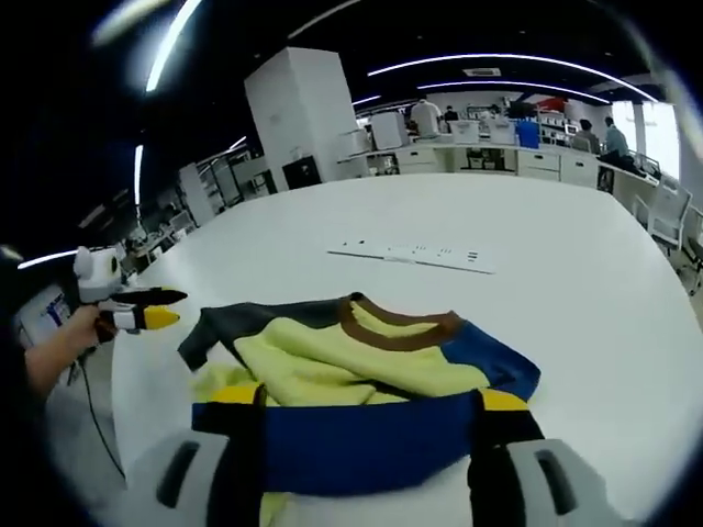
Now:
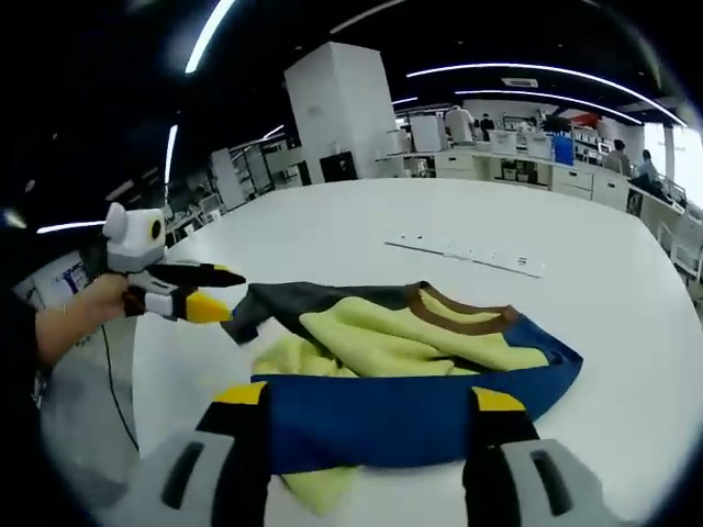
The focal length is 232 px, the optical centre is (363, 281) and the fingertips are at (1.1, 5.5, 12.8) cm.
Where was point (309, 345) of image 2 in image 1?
[242, 371]
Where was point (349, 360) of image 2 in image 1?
[271, 388]
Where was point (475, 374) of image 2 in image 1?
[403, 401]
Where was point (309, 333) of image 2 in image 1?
[242, 358]
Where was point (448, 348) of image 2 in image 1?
[366, 371]
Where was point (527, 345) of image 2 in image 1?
[468, 360]
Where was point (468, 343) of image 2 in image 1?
[396, 362]
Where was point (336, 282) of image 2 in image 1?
[278, 300]
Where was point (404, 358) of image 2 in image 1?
[322, 384]
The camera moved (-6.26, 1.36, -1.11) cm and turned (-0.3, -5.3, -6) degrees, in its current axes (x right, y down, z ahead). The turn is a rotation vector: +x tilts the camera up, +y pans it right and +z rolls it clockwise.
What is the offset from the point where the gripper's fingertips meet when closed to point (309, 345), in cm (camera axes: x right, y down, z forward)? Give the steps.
Same point in image 1: (242, 371)
Lens distortion: too large to triangulate
Estimated depth ≈ 23.5 cm
Right of the camera ≈ -5.7 cm
Down from the camera ≈ 6.7 cm
Offset = (right, down, depth) - fingertips = (-5.7, 6.7, 23.5) - (1.1, 5.5, 12.8) = (-6.8, 1.2, 10.7) cm
Between the fingers? no
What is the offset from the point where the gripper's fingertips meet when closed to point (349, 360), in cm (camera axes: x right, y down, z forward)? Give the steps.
Same point in image 1: (271, 388)
Lens distortion: too large to triangulate
Estimated depth ≈ 19.8 cm
Right of the camera ≈ -1.2 cm
Down from the camera ≈ 7.0 cm
Offset = (right, down, depth) - fingertips = (-1.2, 7.0, 19.8) - (1.1, 5.5, 12.8) = (-2.3, 1.5, 7.0) cm
Between the fingers? no
